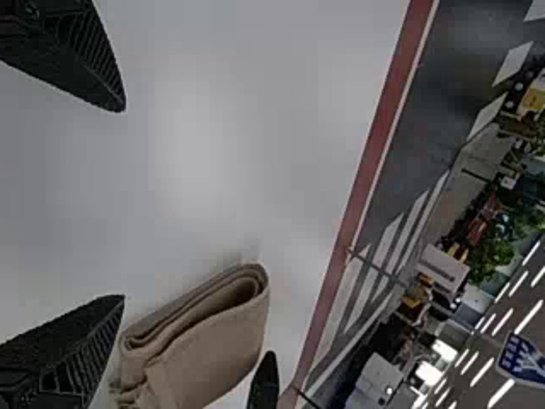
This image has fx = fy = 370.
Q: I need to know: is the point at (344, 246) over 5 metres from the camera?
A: no
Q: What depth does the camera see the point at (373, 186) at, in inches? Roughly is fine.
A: Roughly 137 inches from the viewpoint.
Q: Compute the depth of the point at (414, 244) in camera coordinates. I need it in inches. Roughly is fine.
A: Roughly 266 inches from the viewpoint.
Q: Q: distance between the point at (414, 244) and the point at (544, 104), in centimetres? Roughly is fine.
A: That's roughly 375 centimetres.
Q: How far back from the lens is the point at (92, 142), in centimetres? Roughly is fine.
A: About 26 centimetres from the camera.
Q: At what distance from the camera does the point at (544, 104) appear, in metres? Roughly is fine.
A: About 7.05 metres from the camera.
